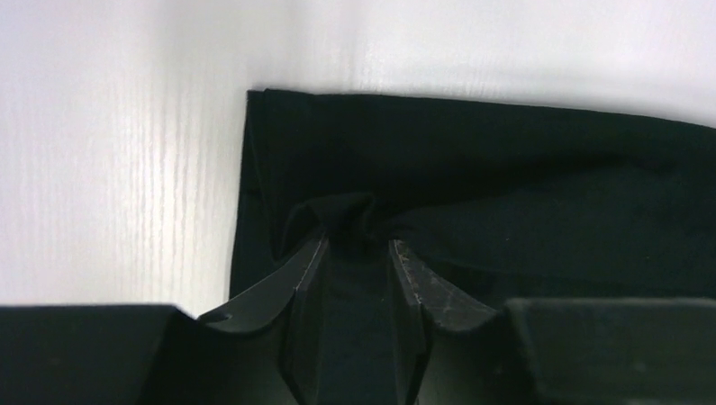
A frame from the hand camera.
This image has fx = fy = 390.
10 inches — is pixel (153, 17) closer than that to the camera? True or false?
True
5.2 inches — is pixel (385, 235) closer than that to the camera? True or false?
False
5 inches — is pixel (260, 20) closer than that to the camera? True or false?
False
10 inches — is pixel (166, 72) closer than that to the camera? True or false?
True
